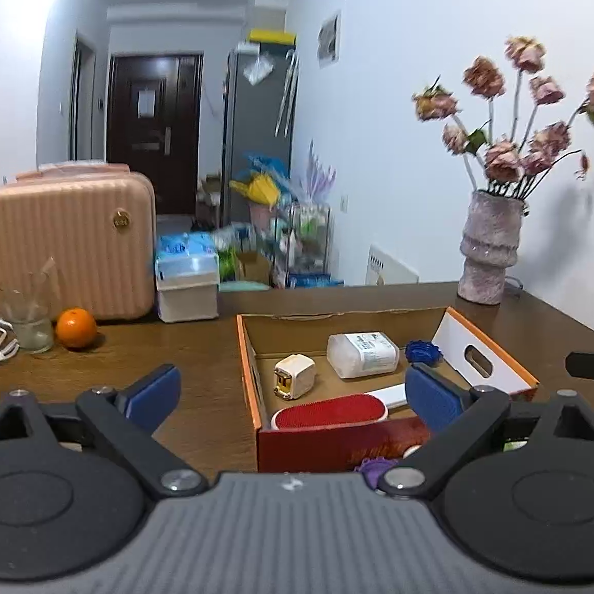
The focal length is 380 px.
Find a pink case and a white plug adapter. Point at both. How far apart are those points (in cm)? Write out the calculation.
Pink case: at (70, 244), depth: about 51.1 cm
White plug adapter: at (292, 374), depth: about 43.5 cm
Gap across the image: about 37.6 cm
Depth gap = 51.1 - 43.5 = 7.6 cm
Distance = sqrt(gap across the image^2 + depth gap^2) = sqrt(37.6^2 + 7.6^2) = 38.4 cm
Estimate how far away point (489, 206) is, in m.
0.70
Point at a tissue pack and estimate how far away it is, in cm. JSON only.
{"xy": [187, 279], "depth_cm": 58.3}
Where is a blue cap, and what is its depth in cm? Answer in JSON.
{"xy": [422, 352], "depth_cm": 53.0}
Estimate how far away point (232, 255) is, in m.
2.69
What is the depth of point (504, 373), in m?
0.42
